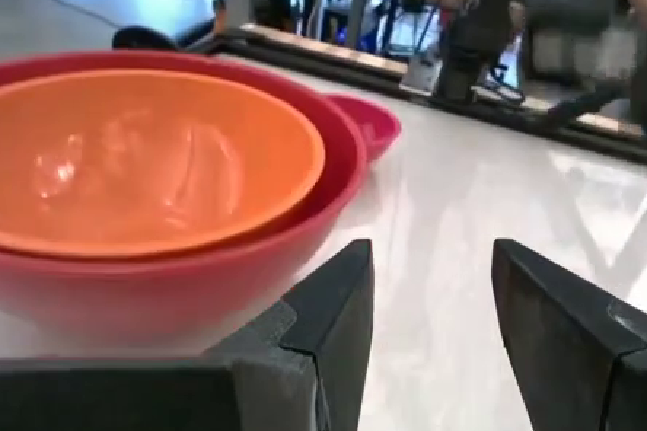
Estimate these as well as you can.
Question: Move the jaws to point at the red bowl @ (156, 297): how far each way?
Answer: Correction is 11.4 centimeters left and 6.5 centimeters down.

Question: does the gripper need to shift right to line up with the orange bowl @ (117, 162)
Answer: No

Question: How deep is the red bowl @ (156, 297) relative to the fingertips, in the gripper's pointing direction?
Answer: About 8.2 centimeters.

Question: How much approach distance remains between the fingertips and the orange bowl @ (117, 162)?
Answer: Approximately 22.7 centimeters.

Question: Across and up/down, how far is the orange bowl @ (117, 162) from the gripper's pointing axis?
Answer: Move the gripper 20.8 centimeters left and 4.8 centimeters down.

